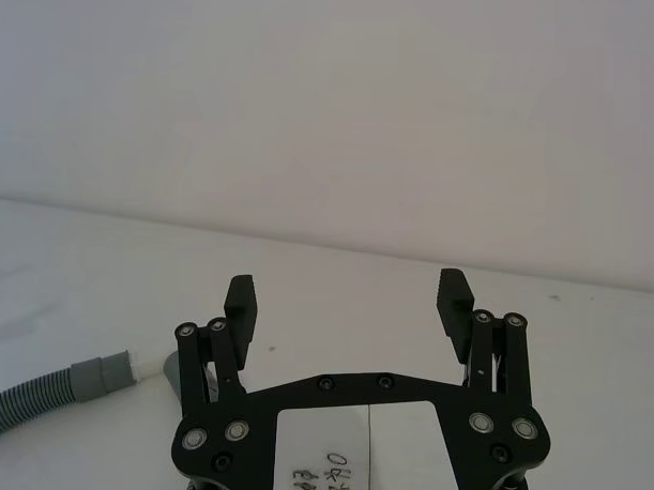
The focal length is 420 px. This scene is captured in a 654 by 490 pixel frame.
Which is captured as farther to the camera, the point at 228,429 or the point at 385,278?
the point at 385,278

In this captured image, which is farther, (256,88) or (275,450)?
(256,88)

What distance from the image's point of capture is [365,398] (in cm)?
11.2

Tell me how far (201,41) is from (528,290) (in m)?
0.380

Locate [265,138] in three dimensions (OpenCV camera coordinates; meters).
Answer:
(-0.060, -0.105, 0.416)

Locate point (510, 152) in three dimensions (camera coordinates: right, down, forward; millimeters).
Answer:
(158, -80, 360)

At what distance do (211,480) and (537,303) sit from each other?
1.175ft

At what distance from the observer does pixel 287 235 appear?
1.543 feet

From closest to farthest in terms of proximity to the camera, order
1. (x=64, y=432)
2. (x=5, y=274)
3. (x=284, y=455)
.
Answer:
1. (x=284, y=455)
2. (x=64, y=432)
3. (x=5, y=274)

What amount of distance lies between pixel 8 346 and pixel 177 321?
12.1cm

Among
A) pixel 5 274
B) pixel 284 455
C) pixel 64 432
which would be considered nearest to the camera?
pixel 284 455

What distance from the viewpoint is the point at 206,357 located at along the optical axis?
0.143 m

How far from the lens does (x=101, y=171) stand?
492 millimetres

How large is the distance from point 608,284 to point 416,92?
27.1 centimetres

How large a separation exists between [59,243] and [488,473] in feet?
1.498

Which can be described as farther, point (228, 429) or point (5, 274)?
point (5, 274)

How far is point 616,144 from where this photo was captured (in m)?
0.338

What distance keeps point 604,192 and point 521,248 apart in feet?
0.281

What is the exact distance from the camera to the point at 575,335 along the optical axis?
346 mm

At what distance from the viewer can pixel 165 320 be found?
1.124ft

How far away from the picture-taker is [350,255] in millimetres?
432

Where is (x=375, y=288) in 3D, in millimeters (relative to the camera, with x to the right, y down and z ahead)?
(44, 40, 388)

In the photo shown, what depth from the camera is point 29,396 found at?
0.265 meters
